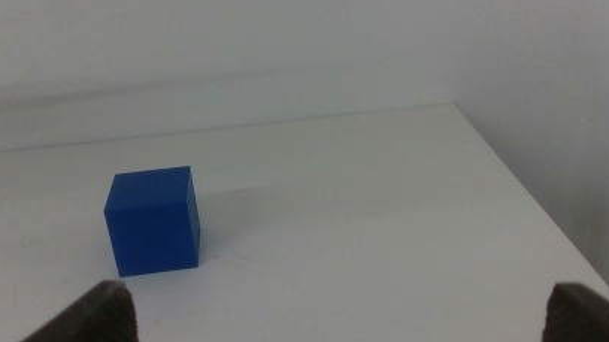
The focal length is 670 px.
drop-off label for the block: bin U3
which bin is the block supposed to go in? the block should go in bin U3.
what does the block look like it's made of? maybe plastic or painted wood
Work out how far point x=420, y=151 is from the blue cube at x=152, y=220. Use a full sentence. The straight-line distance between point x=420, y=151 and the blue cube at x=152, y=220 is 25.8 centimetres.
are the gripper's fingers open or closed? open, spread wide apart
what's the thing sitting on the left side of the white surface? a blue cube
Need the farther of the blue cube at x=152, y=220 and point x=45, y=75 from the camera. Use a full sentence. In terms of distance to the camera, between the blue cube at x=152, y=220 and point x=45, y=75 the larger belongs to point x=45, y=75.
